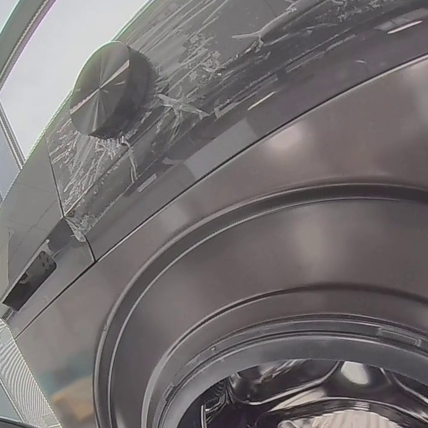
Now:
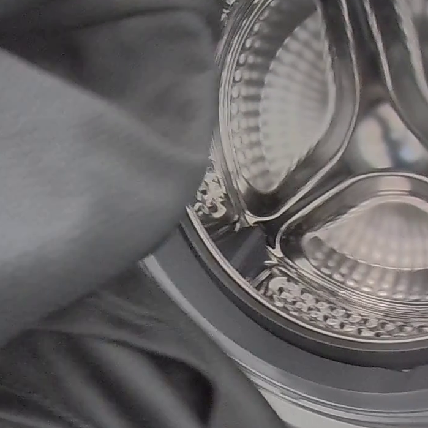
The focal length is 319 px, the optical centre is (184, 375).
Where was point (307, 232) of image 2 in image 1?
[284, 420]
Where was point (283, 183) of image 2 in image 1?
[270, 381]
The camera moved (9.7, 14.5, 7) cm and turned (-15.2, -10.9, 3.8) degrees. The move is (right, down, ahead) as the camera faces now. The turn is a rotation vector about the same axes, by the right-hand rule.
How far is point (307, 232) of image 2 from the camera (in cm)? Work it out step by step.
Match in image 1: (284, 420)
Lens distortion: too large to triangulate
Estimated depth: about 45.2 cm
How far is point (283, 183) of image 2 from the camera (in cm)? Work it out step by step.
Match in image 1: (270, 381)
Lens distortion: too large to triangulate
Estimated depth: about 42.1 cm
